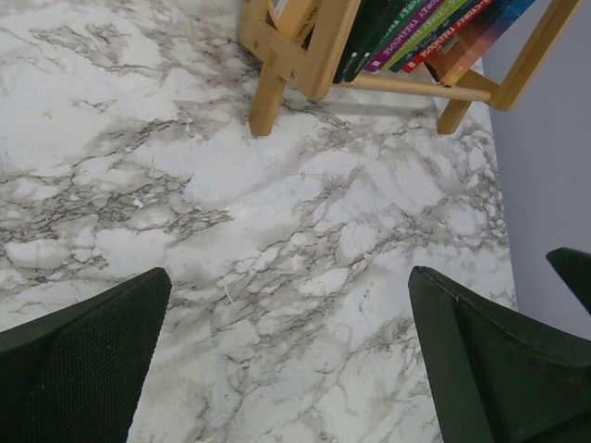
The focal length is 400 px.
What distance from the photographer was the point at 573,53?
650mm

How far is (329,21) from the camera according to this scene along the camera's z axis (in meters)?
0.312

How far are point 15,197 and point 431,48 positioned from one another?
43.4 centimetres

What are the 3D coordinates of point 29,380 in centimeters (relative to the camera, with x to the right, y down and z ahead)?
(-4.8, 2.9, 7.3)

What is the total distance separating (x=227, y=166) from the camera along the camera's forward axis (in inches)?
15.98

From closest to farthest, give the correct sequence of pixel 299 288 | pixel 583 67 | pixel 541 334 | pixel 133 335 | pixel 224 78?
pixel 541 334
pixel 133 335
pixel 224 78
pixel 299 288
pixel 583 67

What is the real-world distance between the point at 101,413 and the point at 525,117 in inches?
32.10

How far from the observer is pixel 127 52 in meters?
0.359

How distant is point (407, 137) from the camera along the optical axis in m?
0.581

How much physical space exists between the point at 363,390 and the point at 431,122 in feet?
1.336

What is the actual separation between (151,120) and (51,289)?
0.164m

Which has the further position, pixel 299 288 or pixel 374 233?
pixel 374 233

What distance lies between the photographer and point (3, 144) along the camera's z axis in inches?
11.81

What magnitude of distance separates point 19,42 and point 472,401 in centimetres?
38.1

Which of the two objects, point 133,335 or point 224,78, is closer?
point 133,335

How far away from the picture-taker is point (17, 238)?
0.299 m

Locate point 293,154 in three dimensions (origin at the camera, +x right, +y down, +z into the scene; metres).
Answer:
(-0.002, -0.075, 0.456)

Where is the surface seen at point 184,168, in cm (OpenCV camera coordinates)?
(-10.4, -4.9, 38.0)

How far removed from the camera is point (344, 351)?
47.2cm

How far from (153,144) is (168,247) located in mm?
93

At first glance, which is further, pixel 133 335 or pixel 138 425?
pixel 138 425

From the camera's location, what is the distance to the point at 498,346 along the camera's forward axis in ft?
0.268

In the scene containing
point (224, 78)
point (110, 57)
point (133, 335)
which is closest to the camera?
point (133, 335)
